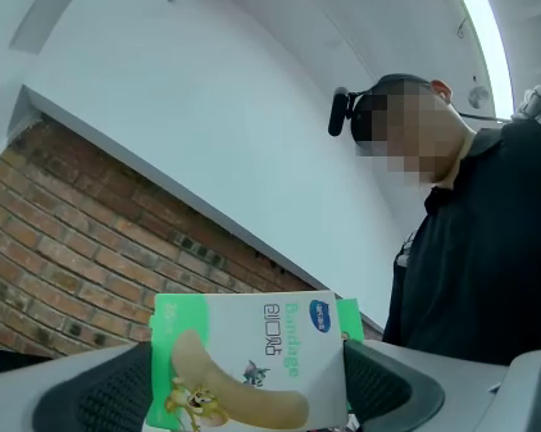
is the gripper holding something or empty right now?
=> The gripper is holding something between its jaws.
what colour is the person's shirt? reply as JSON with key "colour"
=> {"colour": "black"}
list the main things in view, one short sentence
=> There's a bandage box between two dark gripper pads, a person wearing head-mounted gear, a brick wall, a pale wall and a bright ceiling light.
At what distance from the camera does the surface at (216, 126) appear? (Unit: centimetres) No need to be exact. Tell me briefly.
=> Its depth is about 73 cm.
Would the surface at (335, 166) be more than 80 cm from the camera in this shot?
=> Yes
